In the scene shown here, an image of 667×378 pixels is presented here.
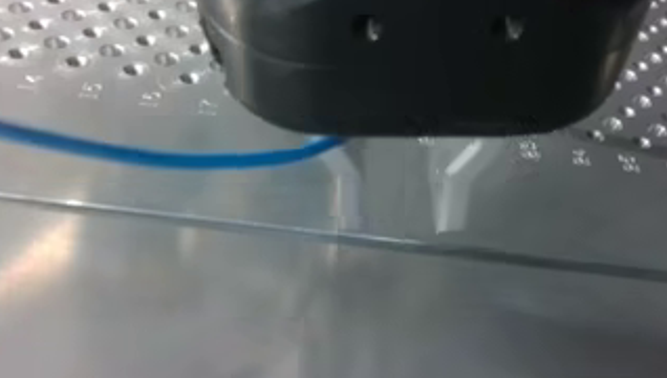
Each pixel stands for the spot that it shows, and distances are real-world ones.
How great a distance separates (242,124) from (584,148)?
13.1 cm

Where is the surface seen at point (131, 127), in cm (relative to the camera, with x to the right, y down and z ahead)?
(-6.7, -2.1, 21.4)

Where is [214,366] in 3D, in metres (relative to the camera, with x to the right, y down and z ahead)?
(-0.029, 0.043, 0.157)

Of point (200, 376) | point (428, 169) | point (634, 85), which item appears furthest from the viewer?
point (634, 85)

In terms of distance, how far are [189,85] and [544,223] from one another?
134 millimetres

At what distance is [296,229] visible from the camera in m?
0.192

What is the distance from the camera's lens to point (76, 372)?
0.494 ft

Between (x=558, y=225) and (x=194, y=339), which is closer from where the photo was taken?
(x=194, y=339)

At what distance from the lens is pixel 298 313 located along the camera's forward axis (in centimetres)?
17.1

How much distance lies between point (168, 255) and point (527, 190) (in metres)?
0.123

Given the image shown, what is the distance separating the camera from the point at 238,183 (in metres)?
0.202

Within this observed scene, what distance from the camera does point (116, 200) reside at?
0.622 feet

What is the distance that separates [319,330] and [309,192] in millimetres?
52

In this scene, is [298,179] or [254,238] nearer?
[254,238]

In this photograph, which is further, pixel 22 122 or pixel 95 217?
pixel 22 122

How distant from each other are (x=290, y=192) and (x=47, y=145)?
0.251 feet

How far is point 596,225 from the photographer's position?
0.214 metres

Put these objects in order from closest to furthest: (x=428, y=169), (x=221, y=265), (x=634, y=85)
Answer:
(x=221, y=265) → (x=428, y=169) → (x=634, y=85)

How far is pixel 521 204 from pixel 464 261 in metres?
0.037

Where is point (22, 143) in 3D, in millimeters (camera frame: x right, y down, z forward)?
(-96, -14, 200)

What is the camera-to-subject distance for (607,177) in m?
0.234

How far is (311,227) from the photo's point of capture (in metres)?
0.193

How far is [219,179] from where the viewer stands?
20.2 centimetres
